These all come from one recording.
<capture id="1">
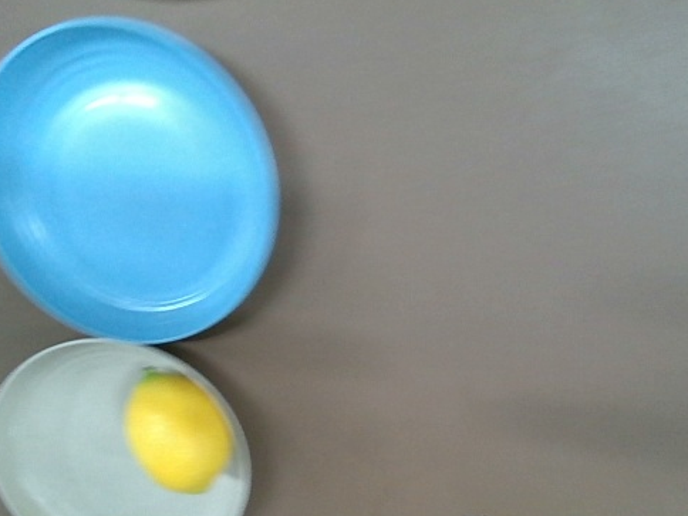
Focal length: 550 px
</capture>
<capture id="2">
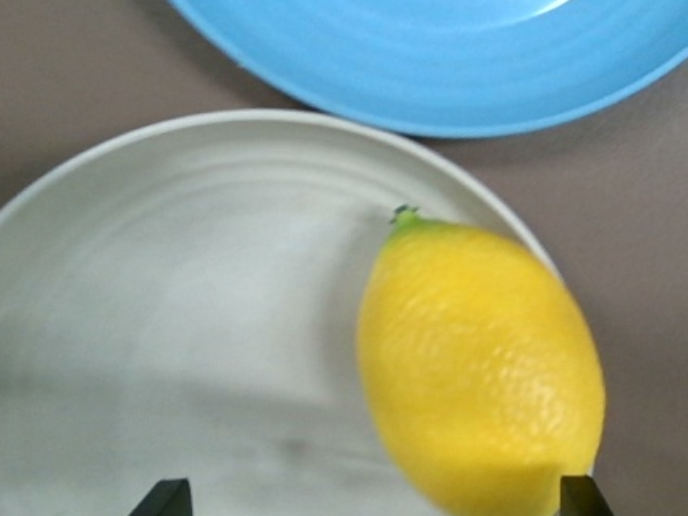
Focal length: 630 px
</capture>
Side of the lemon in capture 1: left.
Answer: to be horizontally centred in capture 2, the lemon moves left.
